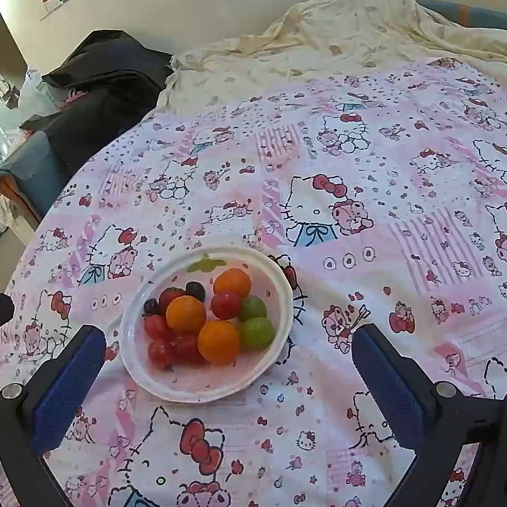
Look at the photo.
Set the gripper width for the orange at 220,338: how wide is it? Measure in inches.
1.6 in.

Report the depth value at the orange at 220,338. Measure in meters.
0.273 m.

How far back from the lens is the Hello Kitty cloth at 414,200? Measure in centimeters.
31.5 cm.

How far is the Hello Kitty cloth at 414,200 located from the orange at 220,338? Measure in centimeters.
27.9 cm.

